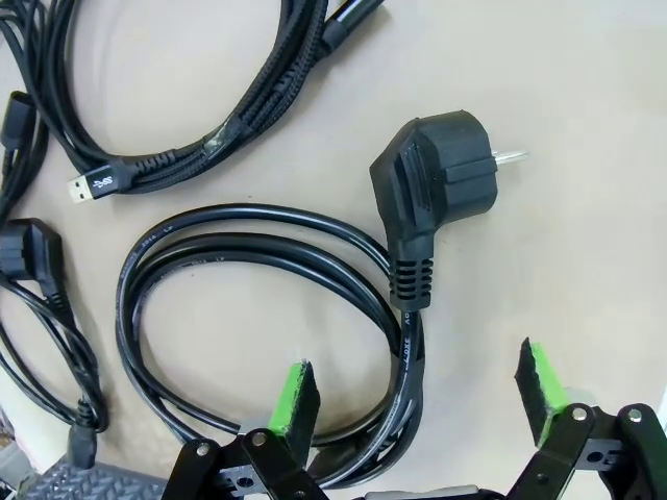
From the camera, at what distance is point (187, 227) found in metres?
0.167

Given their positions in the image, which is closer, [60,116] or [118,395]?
[60,116]

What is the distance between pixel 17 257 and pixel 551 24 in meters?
0.288

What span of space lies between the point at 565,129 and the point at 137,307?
222 millimetres

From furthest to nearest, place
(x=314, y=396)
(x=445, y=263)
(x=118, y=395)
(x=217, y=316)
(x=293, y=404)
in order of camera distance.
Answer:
1. (x=118, y=395)
2. (x=217, y=316)
3. (x=445, y=263)
4. (x=314, y=396)
5. (x=293, y=404)

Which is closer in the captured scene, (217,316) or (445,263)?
(445,263)

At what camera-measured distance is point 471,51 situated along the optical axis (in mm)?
126

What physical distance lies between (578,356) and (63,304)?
0.928ft

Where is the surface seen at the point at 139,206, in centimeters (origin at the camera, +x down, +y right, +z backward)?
(-2.5, -9.7, -17.0)

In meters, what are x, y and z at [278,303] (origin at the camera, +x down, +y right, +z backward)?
(0.022, -0.026, -0.172)

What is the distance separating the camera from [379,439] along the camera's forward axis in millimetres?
150

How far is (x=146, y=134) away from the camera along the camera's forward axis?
15.9 cm

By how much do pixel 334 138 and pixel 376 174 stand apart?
3.2 centimetres

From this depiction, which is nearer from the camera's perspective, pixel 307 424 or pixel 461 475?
pixel 307 424

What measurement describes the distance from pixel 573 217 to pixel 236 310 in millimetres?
160

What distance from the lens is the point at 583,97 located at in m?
0.122

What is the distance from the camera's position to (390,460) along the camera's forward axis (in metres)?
0.160

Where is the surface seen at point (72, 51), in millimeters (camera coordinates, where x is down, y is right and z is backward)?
(-114, -146, -151)

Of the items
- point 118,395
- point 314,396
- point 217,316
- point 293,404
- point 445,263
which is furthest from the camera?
point 118,395

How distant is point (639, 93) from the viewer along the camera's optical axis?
11.5 cm

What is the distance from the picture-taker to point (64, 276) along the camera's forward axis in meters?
0.195

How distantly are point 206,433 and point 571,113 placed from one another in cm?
25.8

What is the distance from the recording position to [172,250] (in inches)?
6.56
